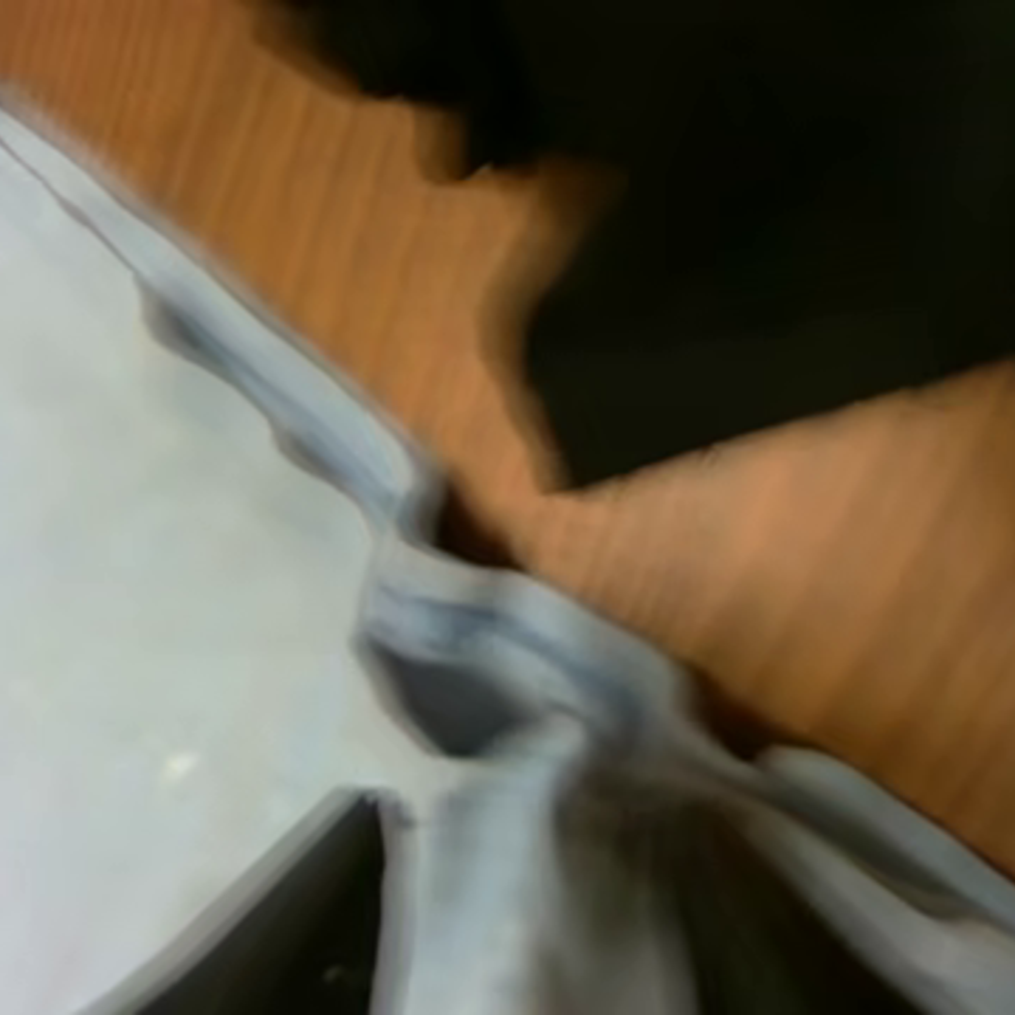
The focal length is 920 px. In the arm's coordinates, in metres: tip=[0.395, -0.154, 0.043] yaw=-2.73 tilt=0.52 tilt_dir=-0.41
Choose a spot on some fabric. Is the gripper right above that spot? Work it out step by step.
Fabric: pixel (128, 663)
Going straight down, the gripper lands at: (644, 717)
Offset right in the picture ≈ -0.106 m
Offset up in the picture ≈ -0.003 m
Picture right, in the arm's axes = (cos(yaw), sin(yaw)) = (cos(-2.73), sin(-2.73)) = (-0.916, -0.400)
Picture up, in the arm's axes = (-sin(yaw), cos(yaw)) = (0.400, -0.916)
Move = offset right × picture right + offset up × picture up = -0.106 × (-0.916, -0.400) + (-0.003) × (0.400, -0.916) = (0.096, 0.045) m
New position = tip + move = (0.395, -0.154) + (0.096, 0.045) = (0.491, -0.109) m
Length of the move = √(0.096² + 0.045²) = 0.106 m
Lined up (within 0.02 m)? 0.106 ≥ 0.02, so no
